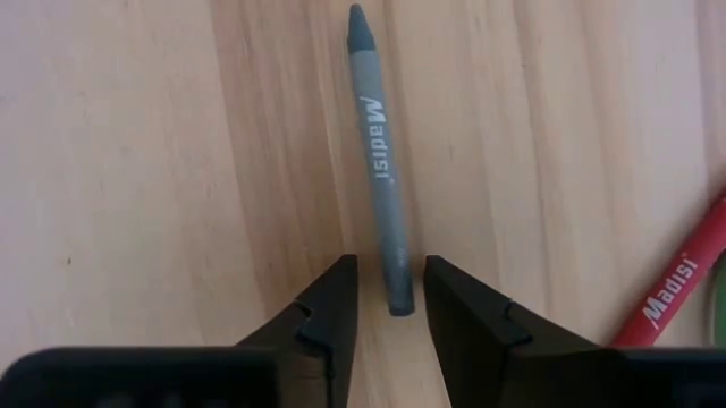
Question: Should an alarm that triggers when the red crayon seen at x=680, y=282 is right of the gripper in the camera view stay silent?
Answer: no

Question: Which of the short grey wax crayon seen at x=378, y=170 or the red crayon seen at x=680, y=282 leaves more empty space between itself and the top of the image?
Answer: the red crayon

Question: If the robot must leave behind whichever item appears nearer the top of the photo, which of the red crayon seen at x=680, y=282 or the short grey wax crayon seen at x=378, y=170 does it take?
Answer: the red crayon

